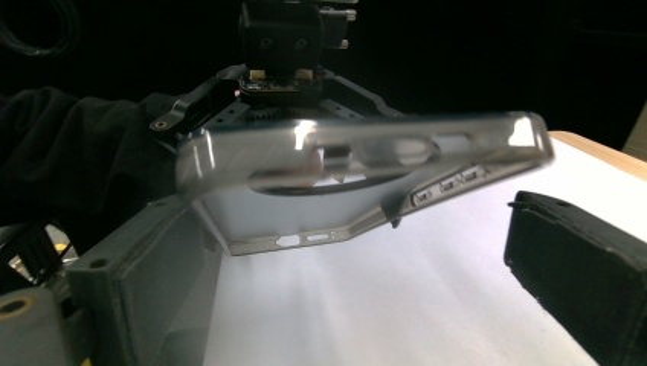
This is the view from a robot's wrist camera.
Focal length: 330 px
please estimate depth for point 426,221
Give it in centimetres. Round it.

It's 35cm away.

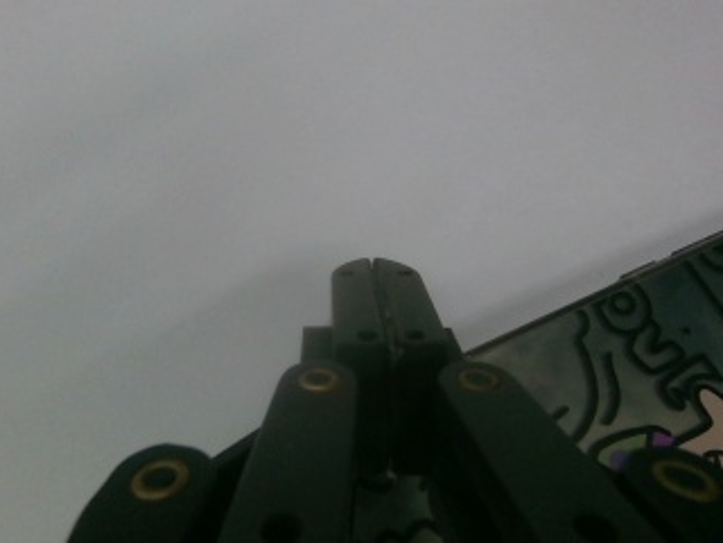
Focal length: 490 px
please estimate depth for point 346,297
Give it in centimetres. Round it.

It's 9cm away.

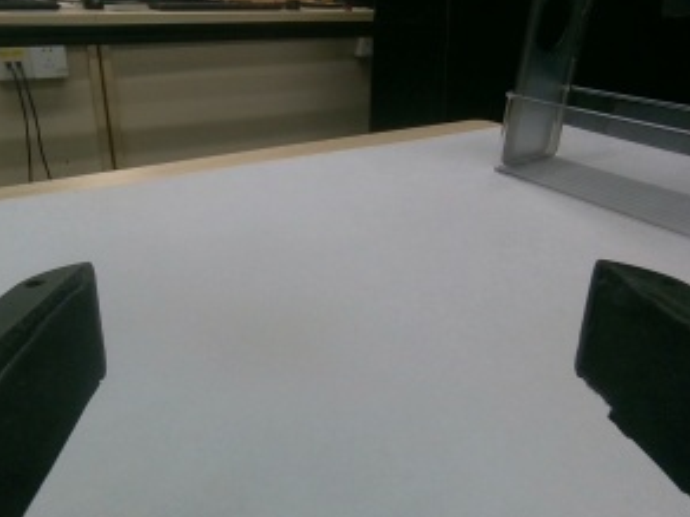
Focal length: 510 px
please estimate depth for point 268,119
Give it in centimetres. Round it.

It's 173cm away.

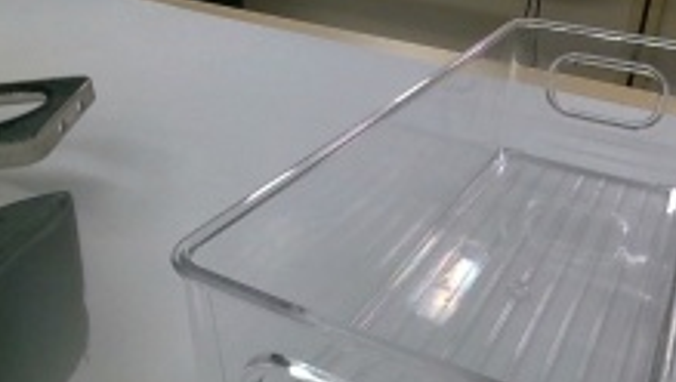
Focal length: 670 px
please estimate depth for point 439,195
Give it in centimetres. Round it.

It's 29cm away.

